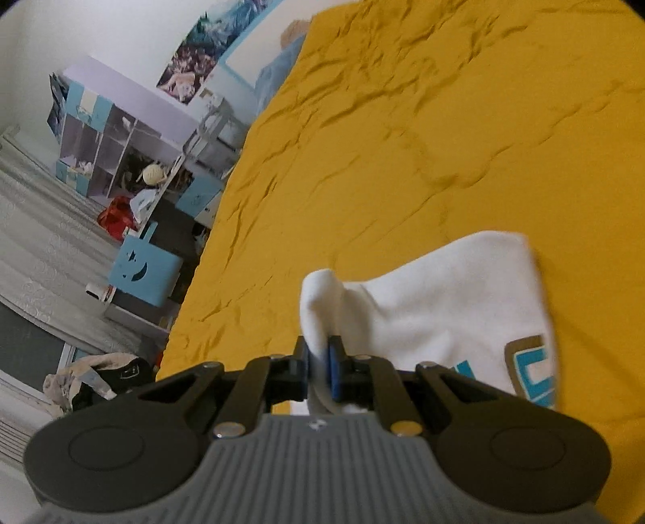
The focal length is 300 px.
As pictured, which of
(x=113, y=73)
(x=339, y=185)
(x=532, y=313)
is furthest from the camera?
(x=113, y=73)

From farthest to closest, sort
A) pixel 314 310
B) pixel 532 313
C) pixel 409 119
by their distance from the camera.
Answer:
pixel 409 119, pixel 532 313, pixel 314 310

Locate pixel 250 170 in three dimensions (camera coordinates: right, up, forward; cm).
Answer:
(-21.5, 33.3, 91.8)

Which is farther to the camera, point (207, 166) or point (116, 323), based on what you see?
point (116, 323)

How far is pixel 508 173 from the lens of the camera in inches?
11.27

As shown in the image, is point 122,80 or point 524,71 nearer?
point 524,71

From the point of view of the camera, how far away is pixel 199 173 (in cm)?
166.3

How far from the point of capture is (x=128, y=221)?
2.117 metres

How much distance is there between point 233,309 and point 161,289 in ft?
4.675

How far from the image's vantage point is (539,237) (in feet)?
0.762

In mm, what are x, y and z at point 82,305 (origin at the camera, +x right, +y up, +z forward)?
(-1984, -268, 1984)

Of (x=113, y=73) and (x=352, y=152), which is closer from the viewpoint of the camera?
(x=352, y=152)

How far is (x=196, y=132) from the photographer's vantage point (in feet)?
5.005

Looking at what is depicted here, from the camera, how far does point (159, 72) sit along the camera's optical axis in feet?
4.708

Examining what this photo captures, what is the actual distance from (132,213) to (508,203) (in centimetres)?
263.3

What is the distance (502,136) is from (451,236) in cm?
16.5

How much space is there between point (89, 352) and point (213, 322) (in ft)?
7.205

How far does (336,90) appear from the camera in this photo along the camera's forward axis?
2.747ft

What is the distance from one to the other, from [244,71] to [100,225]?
183.1 cm

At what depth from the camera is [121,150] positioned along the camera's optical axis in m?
1.802

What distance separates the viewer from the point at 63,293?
187.2 cm

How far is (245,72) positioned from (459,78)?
56.72 inches

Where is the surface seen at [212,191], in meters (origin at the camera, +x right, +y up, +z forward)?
(-0.654, 0.520, 1.767)
